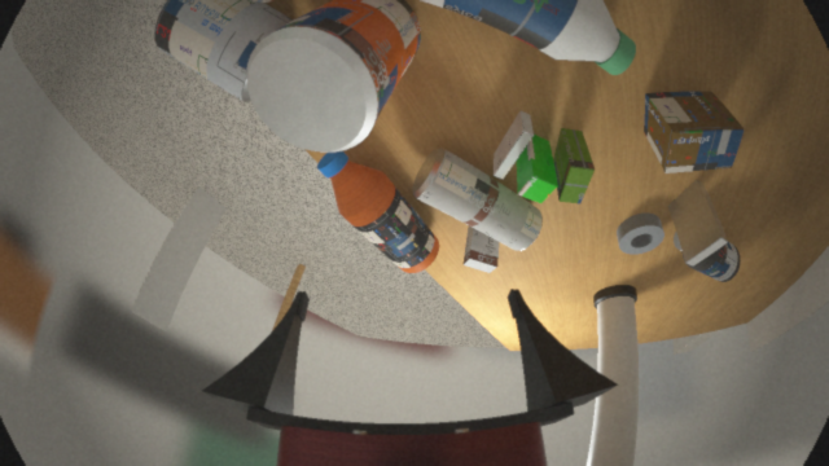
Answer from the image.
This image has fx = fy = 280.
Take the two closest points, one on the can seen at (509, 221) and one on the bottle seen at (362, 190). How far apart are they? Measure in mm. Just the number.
25
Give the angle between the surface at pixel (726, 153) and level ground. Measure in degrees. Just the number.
0
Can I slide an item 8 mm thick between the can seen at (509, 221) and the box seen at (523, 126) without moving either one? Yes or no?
Yes
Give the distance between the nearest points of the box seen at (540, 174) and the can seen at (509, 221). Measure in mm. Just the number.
31
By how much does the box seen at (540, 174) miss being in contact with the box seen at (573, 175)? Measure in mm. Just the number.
8
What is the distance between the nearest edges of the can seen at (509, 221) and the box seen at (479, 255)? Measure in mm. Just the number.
20
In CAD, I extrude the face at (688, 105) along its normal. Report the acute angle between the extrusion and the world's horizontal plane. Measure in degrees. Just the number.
0
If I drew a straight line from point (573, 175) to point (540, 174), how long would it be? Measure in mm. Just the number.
26
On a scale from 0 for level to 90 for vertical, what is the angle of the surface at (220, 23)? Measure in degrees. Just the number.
49
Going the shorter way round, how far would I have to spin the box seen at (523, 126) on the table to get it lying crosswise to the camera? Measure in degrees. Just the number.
77
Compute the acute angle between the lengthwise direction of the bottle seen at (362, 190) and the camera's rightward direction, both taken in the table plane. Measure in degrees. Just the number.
59
